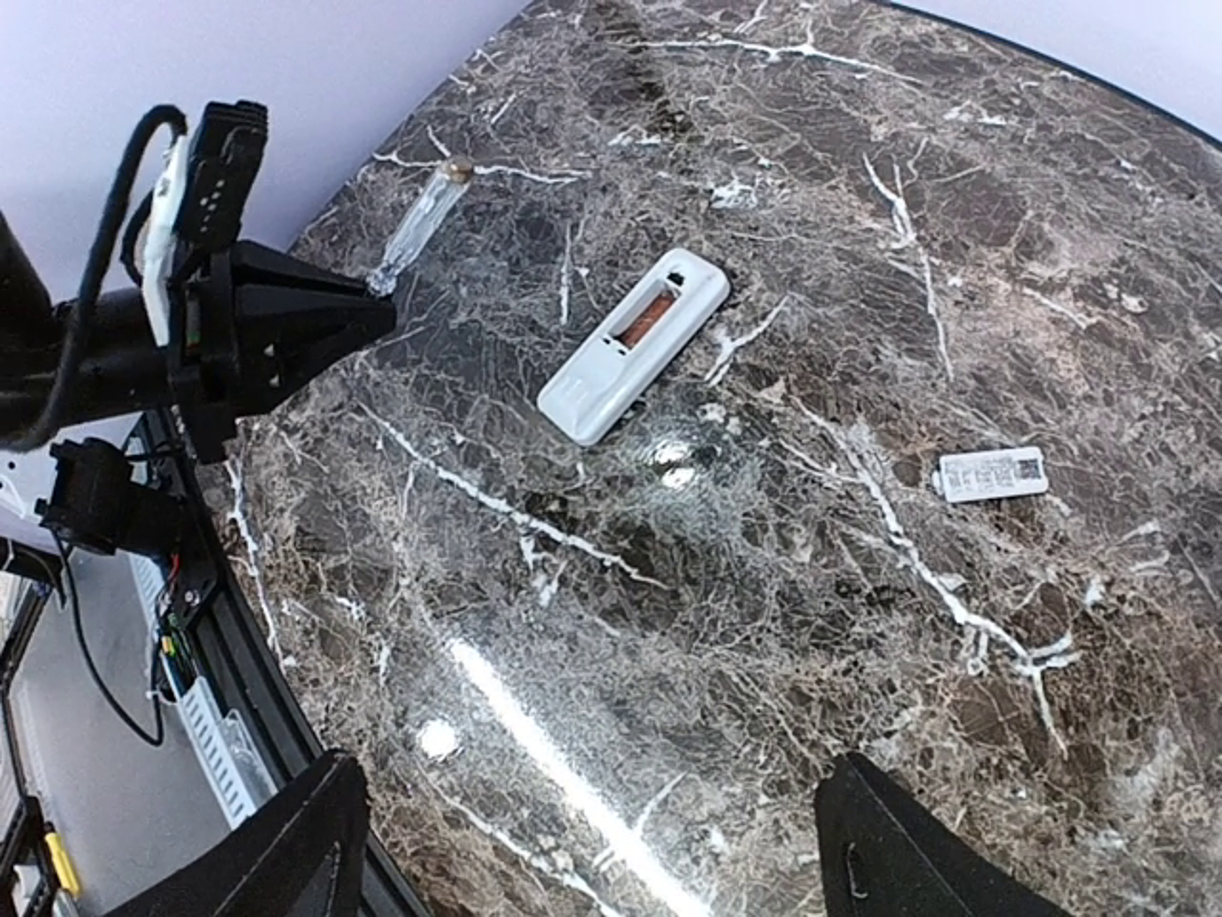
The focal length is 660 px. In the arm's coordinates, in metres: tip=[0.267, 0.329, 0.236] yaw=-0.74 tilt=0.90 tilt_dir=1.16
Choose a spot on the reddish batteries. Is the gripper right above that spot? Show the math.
Reddish batteries: at (650, 318)
Going straight down, the gripper lands at: (779, 732)
Gap right in the image: about -0.052 m
Gap up in the image: about 0.232 m
Image right, in the arm's axes = (cos(yaw), sin(yaw)) = (cos(-0.74), sin(-0.74)) = (0.738, -0.674)
Image up, in the arm's axes = (-sin(yaw), cos(yaw)) = (0.674, 0.738)
Move = gap right * image right + gap up * image up = -0.052 * (0.738, -0.674) + 0.232 * (0.674, 0.738) = (0.118, 0.206) m
Target = tip + move = (0.267, 0.329) + (0.118, 0.206) = (0.385, 0.535) m
Distance to move = sqrt(0.118^2 + 0.206^2) = 0.237 m
Lined up (within 0.02 m)? 0.237 >= 0.02, so no
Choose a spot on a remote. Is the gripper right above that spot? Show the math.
Remote: at (608, 375)
Going straight down, the gripper lands at: (779, 732)
Gap right in the image: about -0.077 m
Gap up in the image: about 0.197 m
Image right, in the arm's axes = (cos(yaw), sin(yaw)) = (cos(-0.74), sin(-0.74)) = (0.738, -0.674)
Image up, in the arm's axes = (-sin(yaw), cos(yaw)) = (0.674, 0.738)
Move = gap right * image right + gap up * image up = -0.077 * (0.738, -0.674) + 0.197 * (0.674, 0.738) = (0.076, 0.197) m
Target = tip + move = (0.267, 0.329) + (0.076, 0.197) = (0.343, 0.526) m
Distance to move = sqrt(0.076^2 + 0.197^2) = 0.211 m
Lined up (within 0.02 m)? 0.211 >= 0.02, so no
